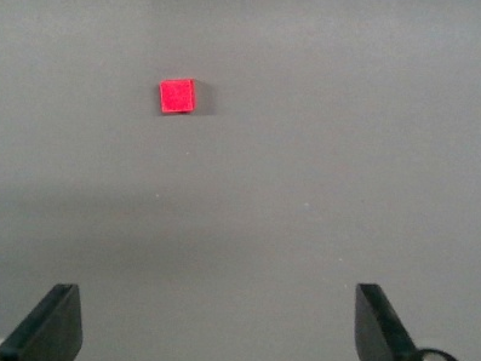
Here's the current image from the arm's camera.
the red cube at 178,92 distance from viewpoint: 555 mm
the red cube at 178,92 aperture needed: 41 mm
